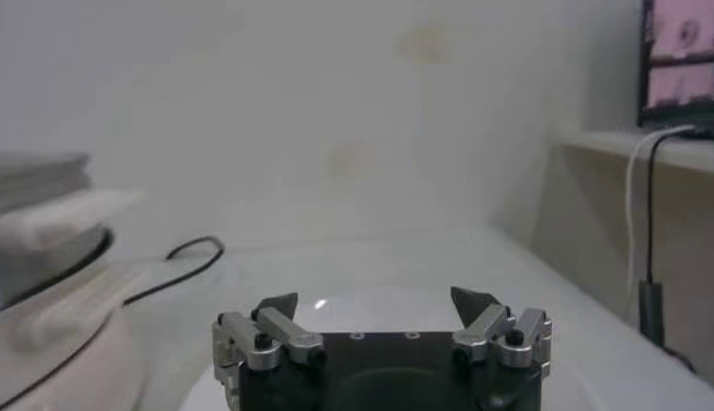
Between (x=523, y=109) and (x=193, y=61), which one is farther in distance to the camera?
(x=523, y=109)

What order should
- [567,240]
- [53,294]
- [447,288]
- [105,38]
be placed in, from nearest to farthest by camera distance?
1. [53,294]
2. [447,288]
3. [105,38]
4. [567,240]

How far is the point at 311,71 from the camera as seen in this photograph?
1.999 feet

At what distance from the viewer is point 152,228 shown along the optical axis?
65.6 cm

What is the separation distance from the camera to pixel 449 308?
16.11 inches

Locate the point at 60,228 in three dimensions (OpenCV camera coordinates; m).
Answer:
(-0.176, 0.014, 0.224)

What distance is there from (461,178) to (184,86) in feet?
1.59

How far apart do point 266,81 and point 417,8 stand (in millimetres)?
263

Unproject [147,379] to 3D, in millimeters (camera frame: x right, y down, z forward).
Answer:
(-209, 173, 376)

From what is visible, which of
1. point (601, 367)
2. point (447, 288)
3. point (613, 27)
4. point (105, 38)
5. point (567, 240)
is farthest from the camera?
point (567, 240)

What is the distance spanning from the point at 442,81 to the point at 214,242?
1.569ft

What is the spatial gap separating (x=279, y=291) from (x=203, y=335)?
0.12m

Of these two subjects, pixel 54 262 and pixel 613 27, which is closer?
pixel 54 262

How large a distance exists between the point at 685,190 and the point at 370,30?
64.8 centimetres

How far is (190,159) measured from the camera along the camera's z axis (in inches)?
24.79

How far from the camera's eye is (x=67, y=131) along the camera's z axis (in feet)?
1.98

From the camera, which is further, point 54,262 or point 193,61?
point 193,61

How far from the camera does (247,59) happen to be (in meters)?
0.60

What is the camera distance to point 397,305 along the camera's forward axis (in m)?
0.43

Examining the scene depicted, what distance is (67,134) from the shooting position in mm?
604

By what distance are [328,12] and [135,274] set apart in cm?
47.6

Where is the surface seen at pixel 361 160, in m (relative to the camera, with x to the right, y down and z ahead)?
(0.008, -0.077, 0.654)

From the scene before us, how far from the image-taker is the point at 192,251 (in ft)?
2.21
